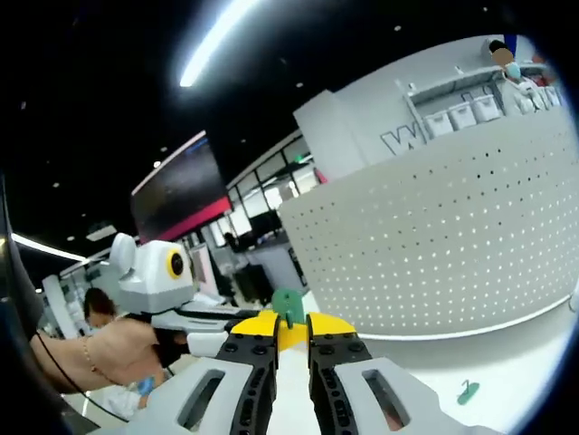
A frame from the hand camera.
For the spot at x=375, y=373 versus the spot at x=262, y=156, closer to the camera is the spot at x=375, y=373.
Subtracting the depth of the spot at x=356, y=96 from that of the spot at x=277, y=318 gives -224 cm.
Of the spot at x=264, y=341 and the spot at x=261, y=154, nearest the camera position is the spot at x=264, y=341.
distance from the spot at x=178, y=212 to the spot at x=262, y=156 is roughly 418 cm
